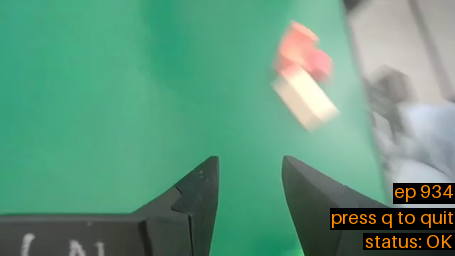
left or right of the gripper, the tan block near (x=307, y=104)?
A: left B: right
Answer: B
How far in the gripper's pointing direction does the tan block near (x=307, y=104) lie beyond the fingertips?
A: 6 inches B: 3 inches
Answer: A
